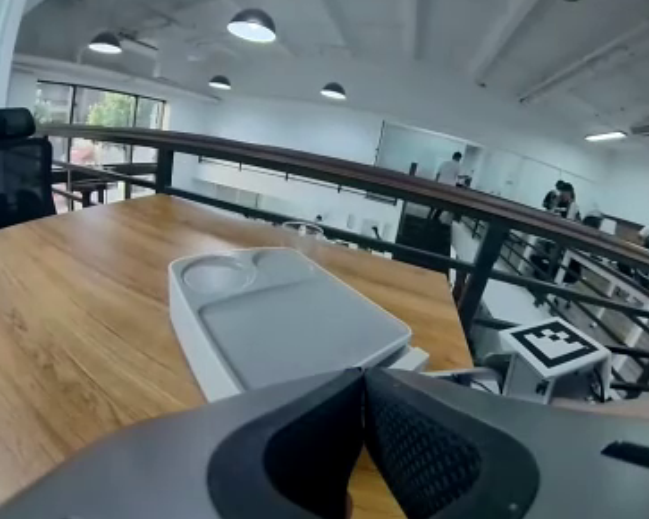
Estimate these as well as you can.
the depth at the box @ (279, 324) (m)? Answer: The camera is 0.271 metres from the box @ (279, 324).
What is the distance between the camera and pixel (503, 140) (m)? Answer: Looks like 4.678 metres.
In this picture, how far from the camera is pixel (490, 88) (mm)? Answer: 4415 millimetres.
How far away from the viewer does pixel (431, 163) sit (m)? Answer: The camera is 5.305 metres from pixel (431, 163).
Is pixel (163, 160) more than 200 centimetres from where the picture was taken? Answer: no
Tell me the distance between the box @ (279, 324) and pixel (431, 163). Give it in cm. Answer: Roughly 594.5 centimetres in a straight line.
